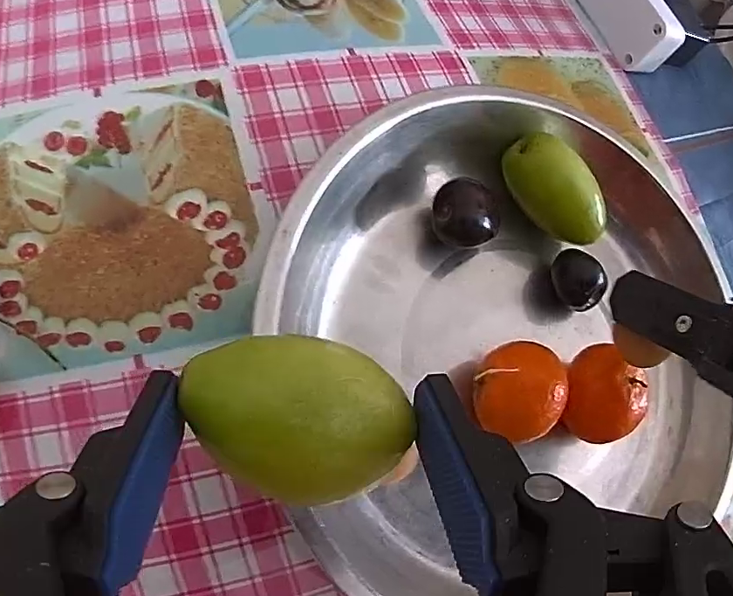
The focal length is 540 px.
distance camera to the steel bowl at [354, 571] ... 14.5 cm.
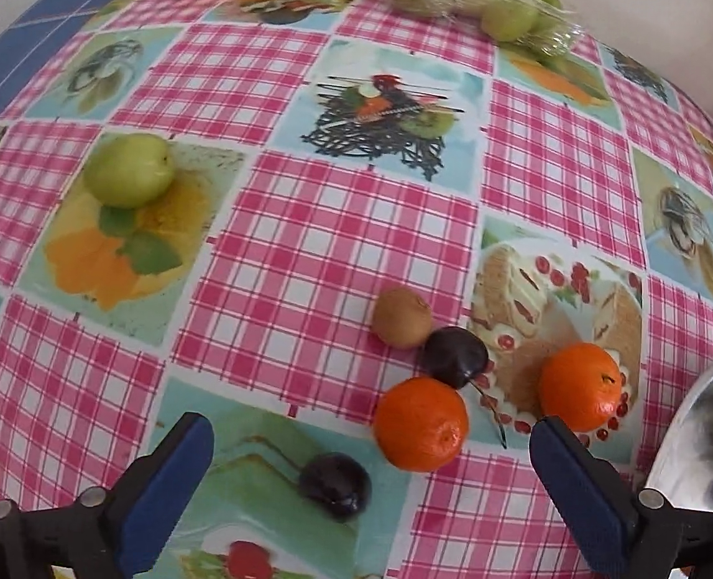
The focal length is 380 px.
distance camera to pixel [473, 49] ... 24.6 cm.
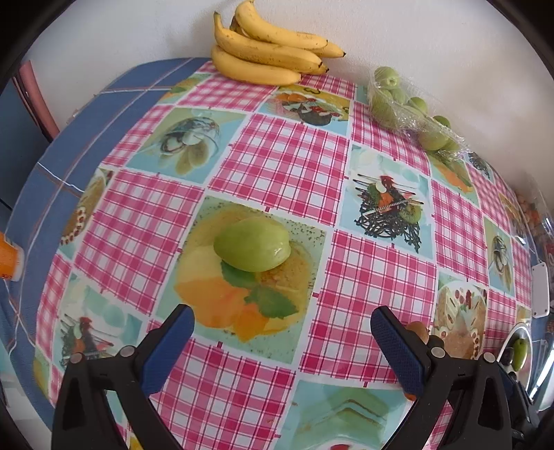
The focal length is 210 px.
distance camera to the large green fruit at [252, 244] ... 13.6 cm.
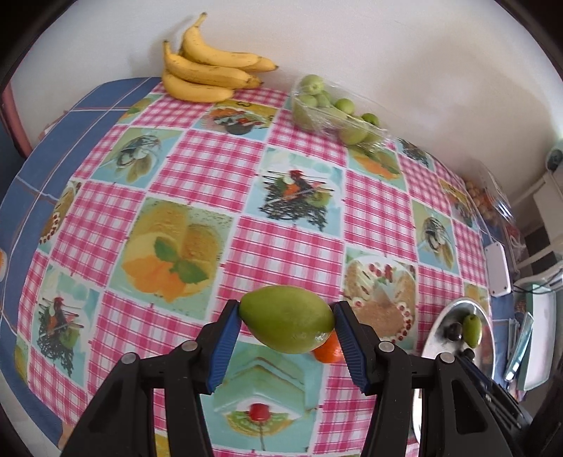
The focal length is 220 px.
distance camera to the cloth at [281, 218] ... 24.1 cm.
